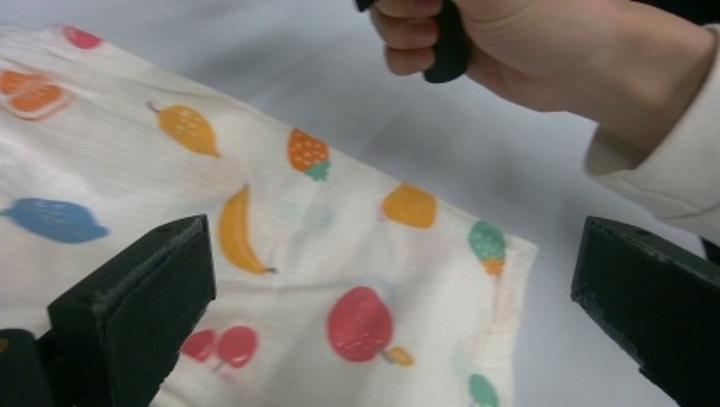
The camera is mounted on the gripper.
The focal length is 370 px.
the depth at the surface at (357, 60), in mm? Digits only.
272

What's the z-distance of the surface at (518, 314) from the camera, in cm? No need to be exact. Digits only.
19

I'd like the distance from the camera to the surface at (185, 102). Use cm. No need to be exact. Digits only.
18

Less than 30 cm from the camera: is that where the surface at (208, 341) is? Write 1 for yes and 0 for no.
1

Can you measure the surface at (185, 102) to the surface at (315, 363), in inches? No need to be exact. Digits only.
5

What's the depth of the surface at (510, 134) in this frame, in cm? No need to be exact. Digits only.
28

